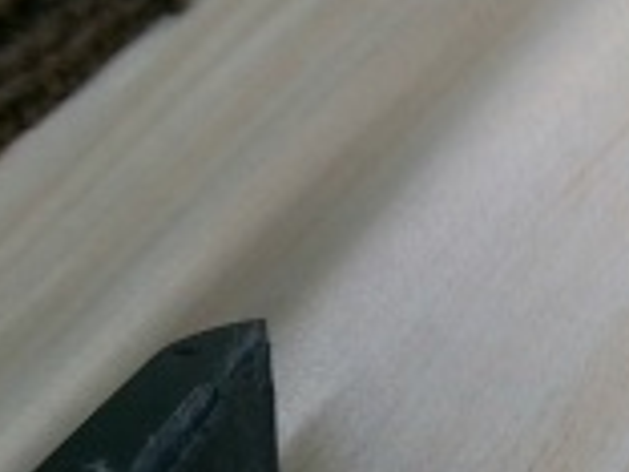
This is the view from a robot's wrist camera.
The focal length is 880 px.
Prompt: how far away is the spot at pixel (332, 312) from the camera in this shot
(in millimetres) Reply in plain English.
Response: 119 mm or so.

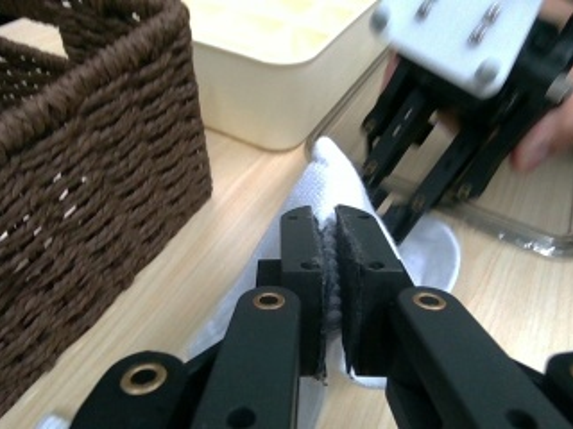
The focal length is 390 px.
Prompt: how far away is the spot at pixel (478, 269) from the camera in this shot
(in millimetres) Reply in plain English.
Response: 230 mm or so.

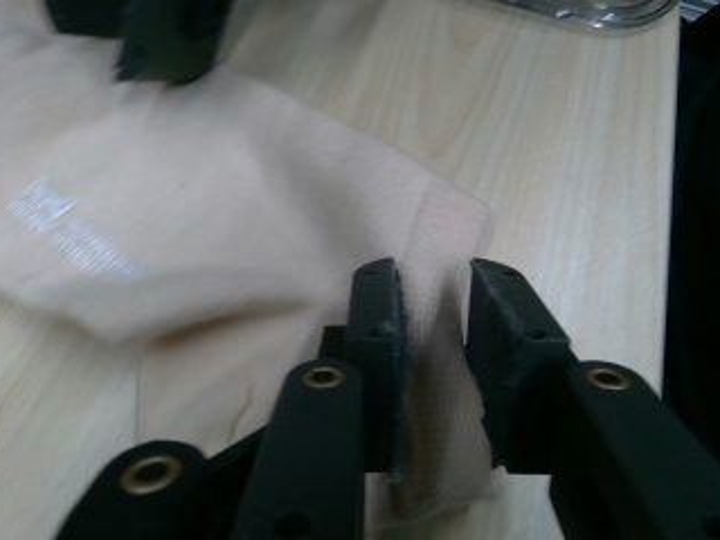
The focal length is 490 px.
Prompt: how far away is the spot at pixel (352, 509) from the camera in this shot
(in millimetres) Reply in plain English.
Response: 48 mm or so.

